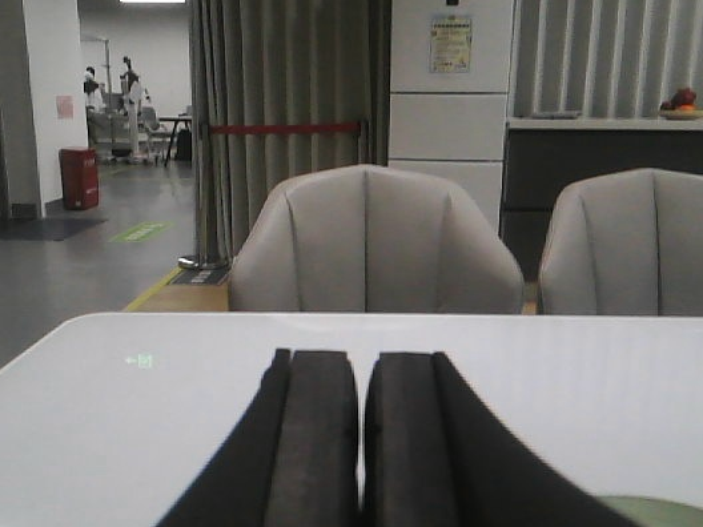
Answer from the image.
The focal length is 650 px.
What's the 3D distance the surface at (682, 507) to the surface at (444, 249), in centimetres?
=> 72.0 centimetres
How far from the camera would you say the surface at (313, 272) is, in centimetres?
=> 112.1 centimetres
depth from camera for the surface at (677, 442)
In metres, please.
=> 0.558 metres
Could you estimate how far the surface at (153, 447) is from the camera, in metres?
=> 0.551 metres
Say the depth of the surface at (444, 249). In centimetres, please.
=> 111.8 centimetres
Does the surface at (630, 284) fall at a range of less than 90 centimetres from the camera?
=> nope
